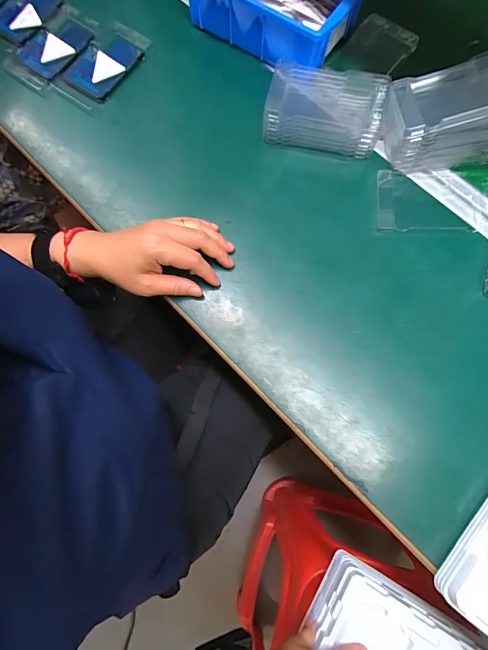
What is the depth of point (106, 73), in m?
0.44
